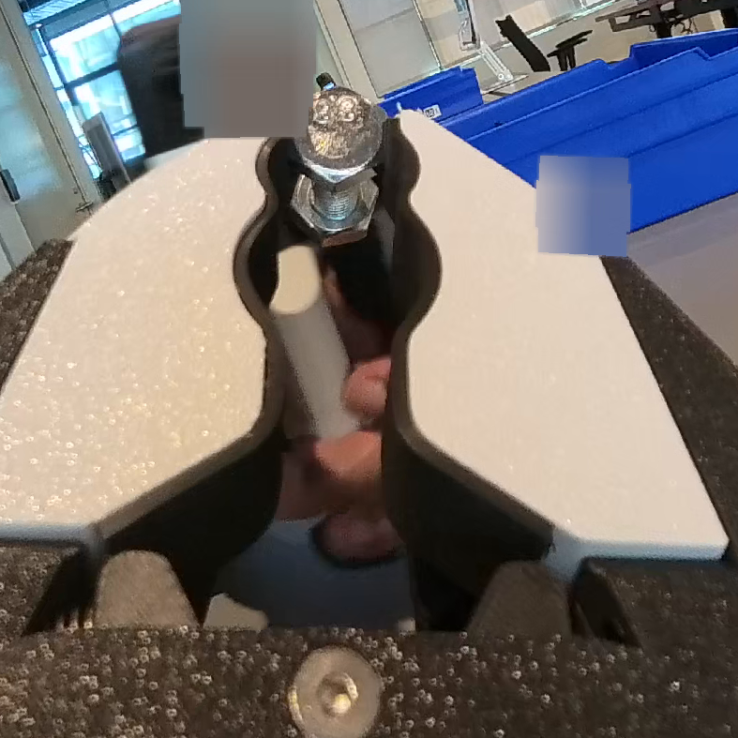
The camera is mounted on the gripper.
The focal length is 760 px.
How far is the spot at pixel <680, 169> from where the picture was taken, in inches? 19.5
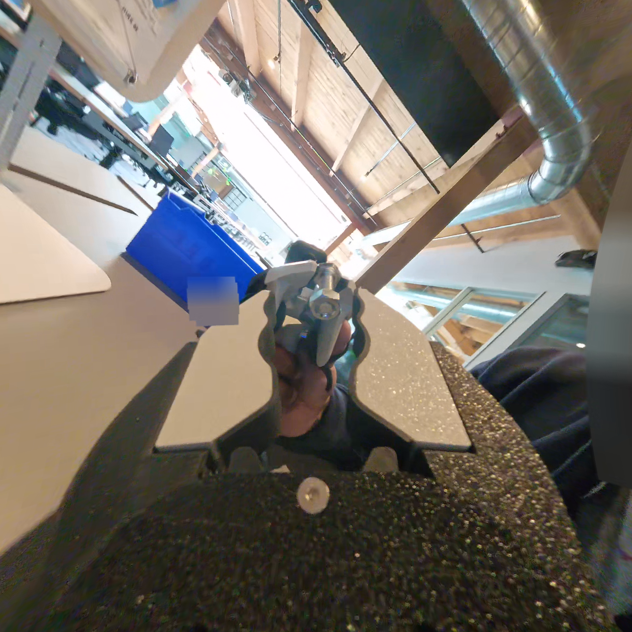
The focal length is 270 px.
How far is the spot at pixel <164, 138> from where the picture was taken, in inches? 158.3
